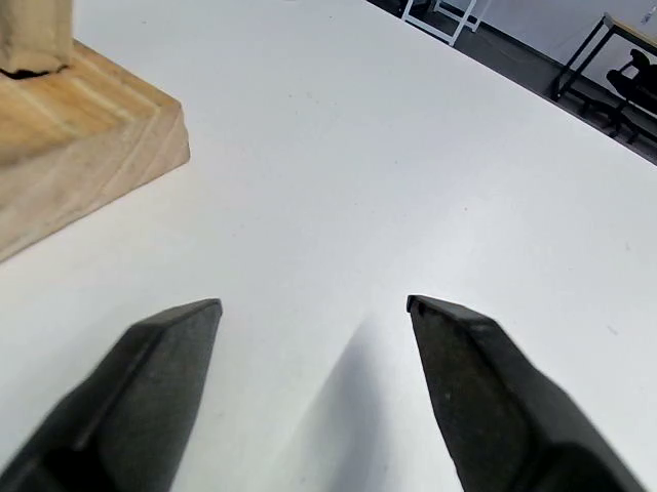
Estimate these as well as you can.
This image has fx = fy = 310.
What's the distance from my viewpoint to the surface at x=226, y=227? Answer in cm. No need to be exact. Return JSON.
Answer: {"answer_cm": 13}
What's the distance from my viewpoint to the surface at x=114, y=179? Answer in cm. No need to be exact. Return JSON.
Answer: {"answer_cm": 13}
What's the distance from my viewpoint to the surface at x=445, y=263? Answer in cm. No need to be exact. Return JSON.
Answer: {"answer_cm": 16}
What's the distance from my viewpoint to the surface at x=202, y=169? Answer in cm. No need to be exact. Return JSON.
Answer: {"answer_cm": 15}
